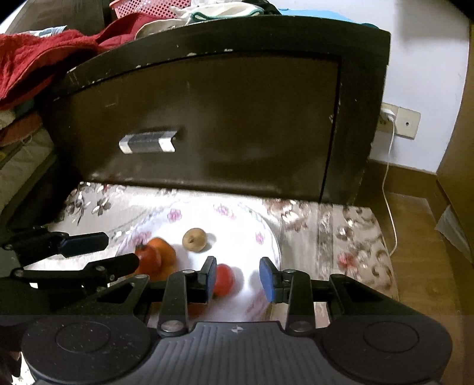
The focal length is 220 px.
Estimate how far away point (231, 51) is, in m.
0.165
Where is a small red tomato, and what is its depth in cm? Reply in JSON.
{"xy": [224, 278], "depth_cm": 19.1}
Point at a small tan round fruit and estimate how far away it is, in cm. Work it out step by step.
Pixel: (195, 240)
Edge pixels: (182, 240), (206, 240)
Apparent span = 206 - 182 = 24 px
Real span ≈ 2.7 cm
Depth = focal length * real span / apparent span = 220 * 2.7 / 24 = 24.8 cm
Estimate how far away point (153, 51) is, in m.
0.172
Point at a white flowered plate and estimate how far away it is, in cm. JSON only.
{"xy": [240, 237], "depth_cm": 24.1}
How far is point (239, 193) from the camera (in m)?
0.300
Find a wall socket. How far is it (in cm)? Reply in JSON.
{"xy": [407, 122], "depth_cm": 46.3}
